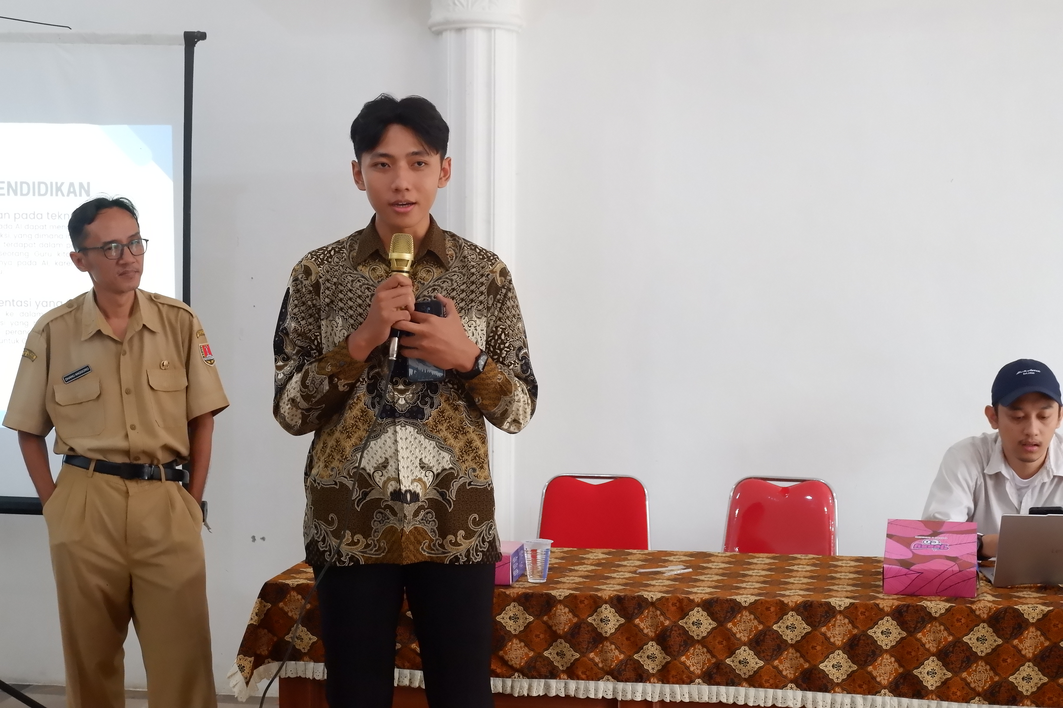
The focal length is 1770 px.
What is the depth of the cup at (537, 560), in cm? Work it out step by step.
Edge pixels: (538, 538), (532, 582)
Actual size: about 10.7 cm
Size in the image = sqrt((538 - 532)^2 + (582 - 538)^2) = 44 px
Distance from the camera = focal length * actual size / size in the image = 1770 * 10.7 / 44 = 430.4 cm
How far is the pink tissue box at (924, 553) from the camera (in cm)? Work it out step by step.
Edge pixels: (884, 558), (977, 558)
Actual size: about 21.7 cm
Size in the image = 977 - 884 = 93 px
Distance from the camera = focal length * actual size / size in the image = 1770 * 21.7 / 93 = 413.0 cm
